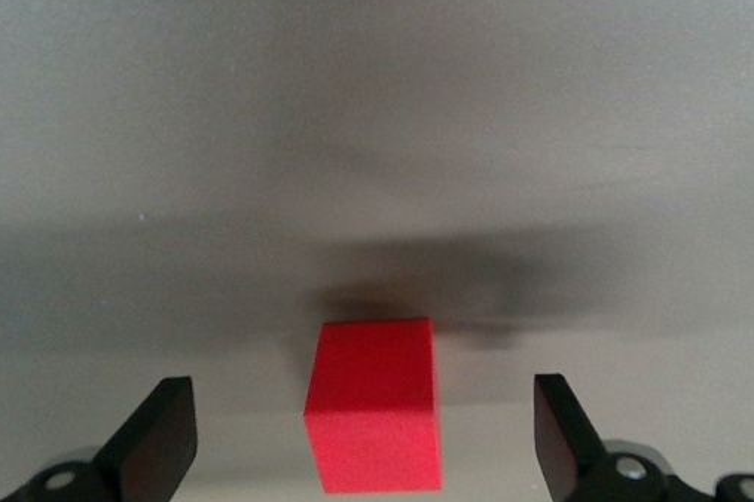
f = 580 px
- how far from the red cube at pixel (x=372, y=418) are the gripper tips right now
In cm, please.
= 1.4
